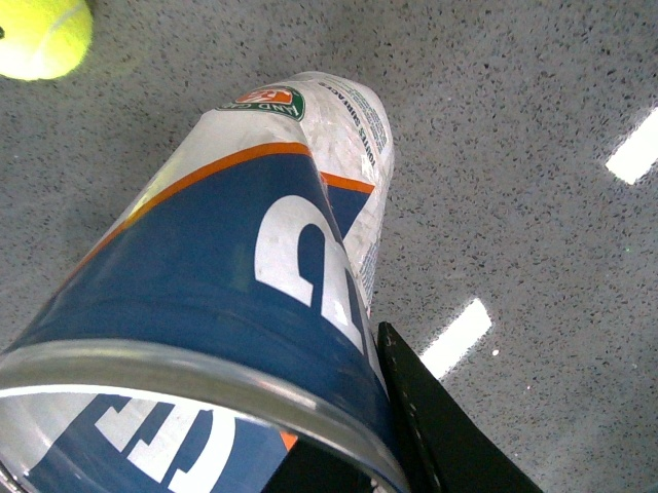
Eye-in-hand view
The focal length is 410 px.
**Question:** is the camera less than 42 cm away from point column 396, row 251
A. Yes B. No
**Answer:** A

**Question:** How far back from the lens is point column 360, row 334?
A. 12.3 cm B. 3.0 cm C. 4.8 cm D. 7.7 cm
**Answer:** D

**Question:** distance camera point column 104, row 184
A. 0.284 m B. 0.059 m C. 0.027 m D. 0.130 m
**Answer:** A

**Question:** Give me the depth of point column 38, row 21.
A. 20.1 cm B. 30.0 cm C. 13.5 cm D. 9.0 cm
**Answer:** A

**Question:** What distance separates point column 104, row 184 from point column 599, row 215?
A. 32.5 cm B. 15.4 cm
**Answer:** A

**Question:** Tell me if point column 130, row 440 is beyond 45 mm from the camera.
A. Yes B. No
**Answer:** A

